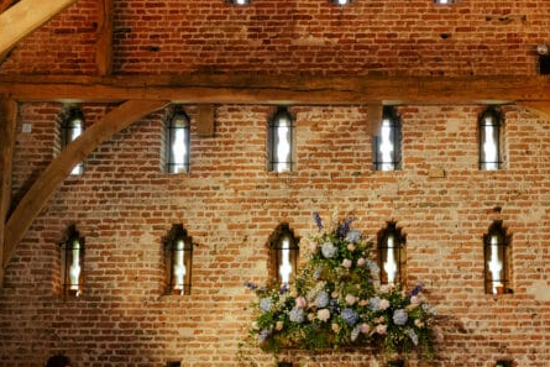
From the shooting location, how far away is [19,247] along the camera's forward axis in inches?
530

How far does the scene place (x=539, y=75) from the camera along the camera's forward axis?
12651 mm

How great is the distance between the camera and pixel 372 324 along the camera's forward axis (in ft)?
41.9

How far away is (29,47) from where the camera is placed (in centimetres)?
1354

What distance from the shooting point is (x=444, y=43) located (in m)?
13.5

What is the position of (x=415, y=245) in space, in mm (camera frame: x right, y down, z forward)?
(1620, 710, 13271)

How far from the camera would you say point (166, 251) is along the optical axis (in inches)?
534

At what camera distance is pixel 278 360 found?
42.8ft

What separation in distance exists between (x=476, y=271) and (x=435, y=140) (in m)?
1.60

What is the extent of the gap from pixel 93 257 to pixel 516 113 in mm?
5180

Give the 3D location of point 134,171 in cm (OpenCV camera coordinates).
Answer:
(-164, -15, 1360)

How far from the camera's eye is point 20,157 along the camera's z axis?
1357cm

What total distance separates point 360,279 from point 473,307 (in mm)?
1348

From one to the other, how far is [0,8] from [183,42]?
225cm

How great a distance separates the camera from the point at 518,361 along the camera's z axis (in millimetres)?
12989

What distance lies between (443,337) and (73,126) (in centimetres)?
499

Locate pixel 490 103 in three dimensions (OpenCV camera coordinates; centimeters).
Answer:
(249, -93, 1331)

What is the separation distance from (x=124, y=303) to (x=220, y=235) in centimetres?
134
